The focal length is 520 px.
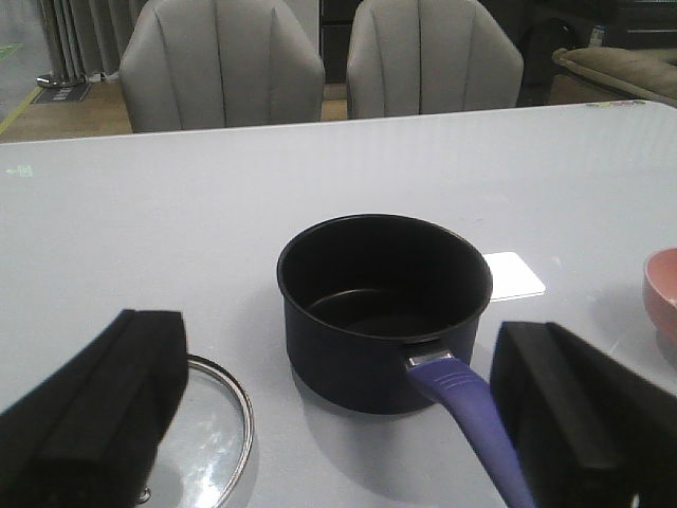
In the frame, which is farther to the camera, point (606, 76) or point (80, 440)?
point (606, 76)

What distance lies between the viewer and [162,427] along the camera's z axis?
9.2 cm

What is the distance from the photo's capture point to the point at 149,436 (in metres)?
0.09

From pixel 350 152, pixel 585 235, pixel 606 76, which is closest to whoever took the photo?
pixel 585 235

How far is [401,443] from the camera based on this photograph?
1.237 feet

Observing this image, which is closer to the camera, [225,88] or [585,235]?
[585,235]

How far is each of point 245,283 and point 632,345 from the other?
0.36 m

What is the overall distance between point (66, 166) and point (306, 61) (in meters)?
0.69

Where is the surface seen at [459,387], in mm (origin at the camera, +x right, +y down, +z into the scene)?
(71, 93, 307)

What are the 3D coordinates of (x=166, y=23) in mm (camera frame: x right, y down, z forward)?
(-414, -495, 1252)

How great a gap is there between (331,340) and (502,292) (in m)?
0.23

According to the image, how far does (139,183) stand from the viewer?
28.26 inches

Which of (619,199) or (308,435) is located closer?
(308,435)

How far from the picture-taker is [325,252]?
18.96 inches

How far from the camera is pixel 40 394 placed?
79 millimetres

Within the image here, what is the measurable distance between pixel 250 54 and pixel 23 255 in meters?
0.90

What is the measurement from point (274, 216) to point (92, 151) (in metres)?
0.35

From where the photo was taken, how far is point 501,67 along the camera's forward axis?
1.37 meters

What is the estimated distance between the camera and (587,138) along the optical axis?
2.971 ft

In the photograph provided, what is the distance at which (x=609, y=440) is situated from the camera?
0.07 metres

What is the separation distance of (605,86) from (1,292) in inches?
68.96

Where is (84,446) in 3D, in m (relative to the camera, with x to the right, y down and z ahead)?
(-0.034, 0.029, 0.070)

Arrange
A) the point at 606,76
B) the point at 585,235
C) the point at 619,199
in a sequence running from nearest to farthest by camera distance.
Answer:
the point at 585,235, the point at 619,199, the point at 606,76
